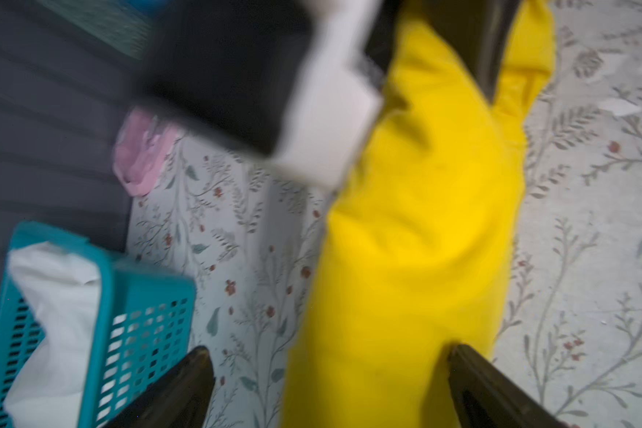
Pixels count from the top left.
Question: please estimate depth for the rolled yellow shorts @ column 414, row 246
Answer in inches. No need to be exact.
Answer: ~3 inches

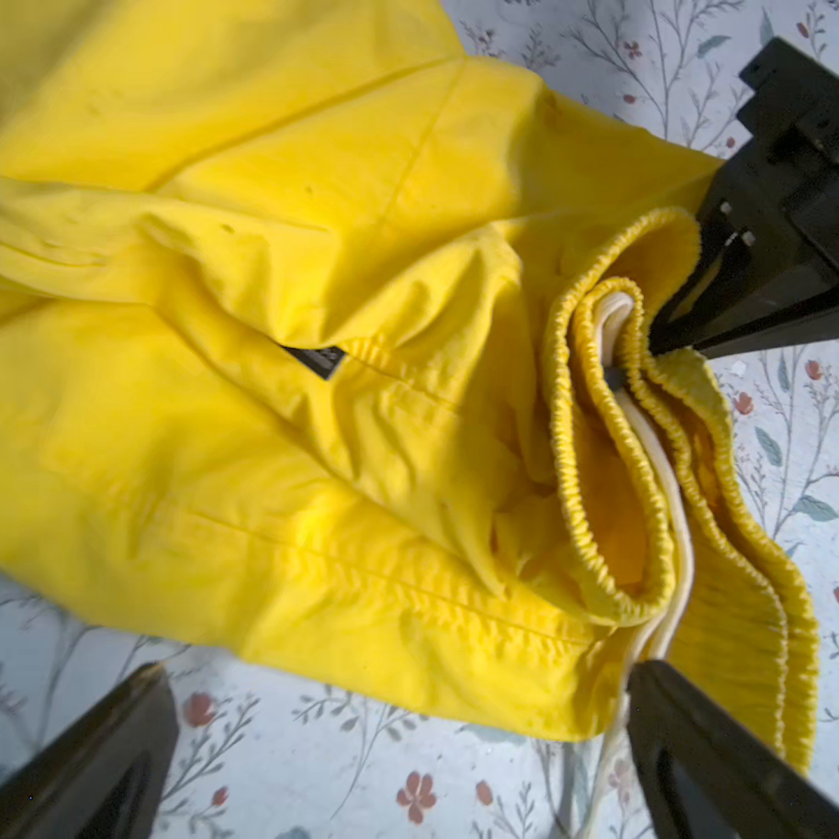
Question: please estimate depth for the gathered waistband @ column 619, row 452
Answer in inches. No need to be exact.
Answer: ~7 inches

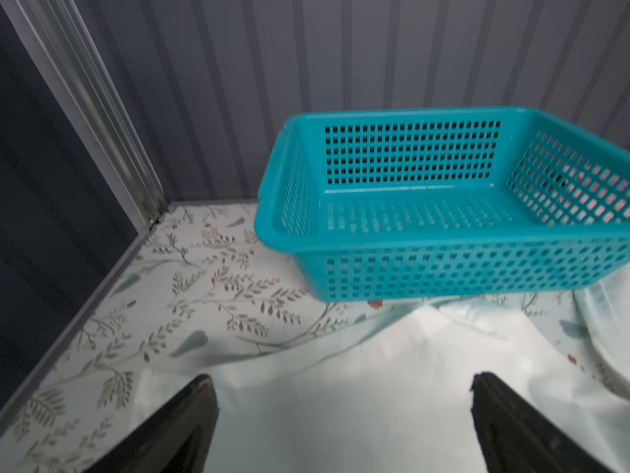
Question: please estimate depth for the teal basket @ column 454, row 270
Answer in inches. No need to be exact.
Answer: ~9 inches

